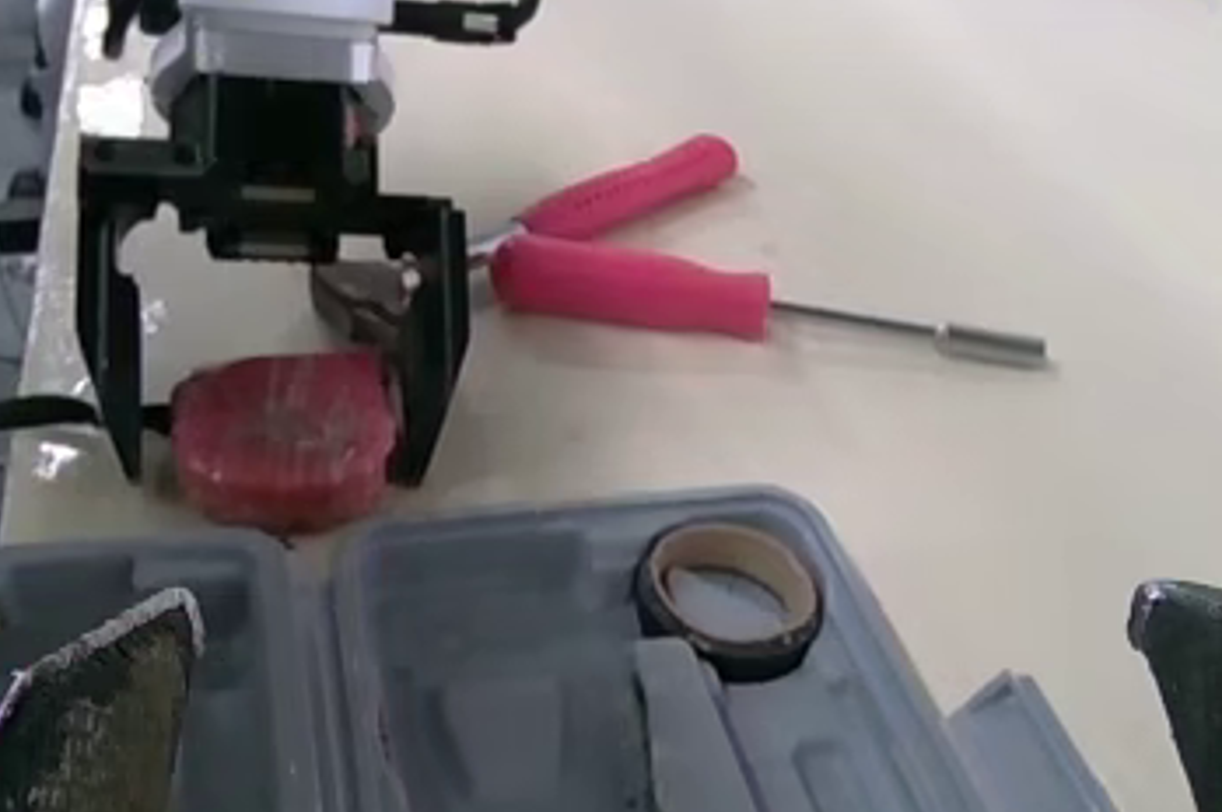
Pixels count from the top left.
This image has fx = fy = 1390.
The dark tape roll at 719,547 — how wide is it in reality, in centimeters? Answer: 4.4
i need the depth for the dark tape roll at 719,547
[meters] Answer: 0.334
